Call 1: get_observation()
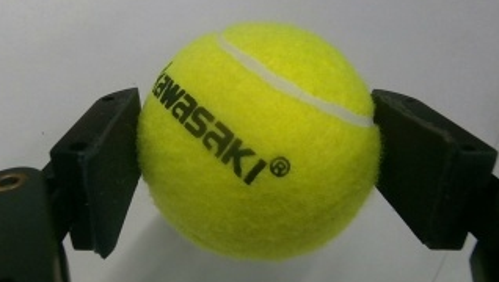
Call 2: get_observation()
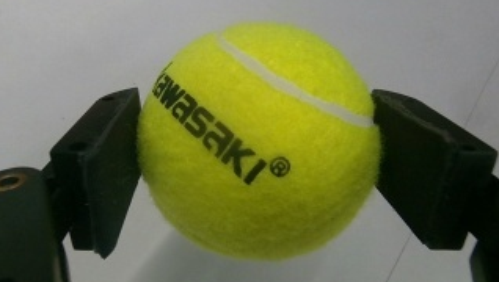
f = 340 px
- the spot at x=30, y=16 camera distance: 212 mm.
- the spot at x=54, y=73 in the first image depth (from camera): 173 mm.
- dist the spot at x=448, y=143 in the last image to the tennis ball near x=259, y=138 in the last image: 43 mm.
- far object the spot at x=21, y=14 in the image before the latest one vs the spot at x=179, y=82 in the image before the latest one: The spot at x=21, y=14 in the image before the latest one.
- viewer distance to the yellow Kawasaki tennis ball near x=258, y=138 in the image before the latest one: 82 mm.
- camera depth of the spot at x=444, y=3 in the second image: 296 mm.
